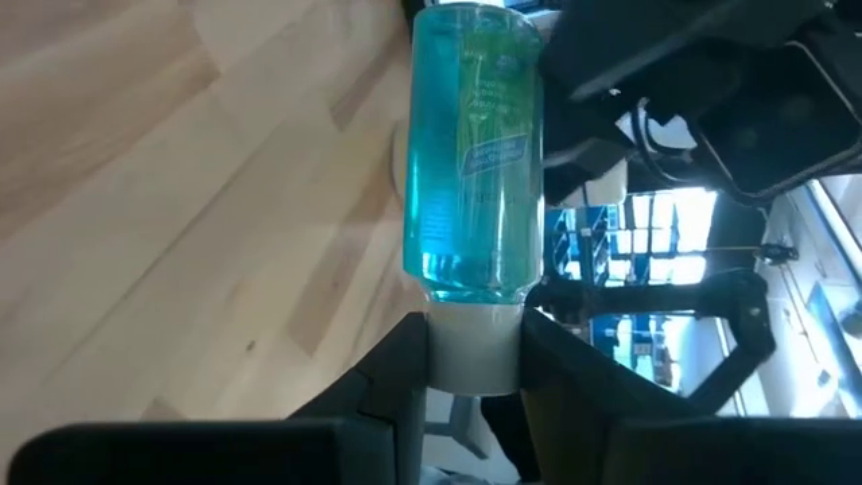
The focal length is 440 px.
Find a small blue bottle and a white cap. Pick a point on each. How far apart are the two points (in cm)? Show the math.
Small blue bottle: pixel (474, 202), depth ≈ 9.7 cm
White cap: pixel (474, 330), depth ≈ 9.5 cm
Offset in the image plane ≈ 2.8 cm
Depth offset = 9.7 - 9.5 = 0.2 cm
Distance = √(offset in the image plane² + depth offset²) = √(2.8² + 0.2²) = 2.8 cm
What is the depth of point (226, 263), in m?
0.239
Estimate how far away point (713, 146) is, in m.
0.176
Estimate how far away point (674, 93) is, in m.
0.162
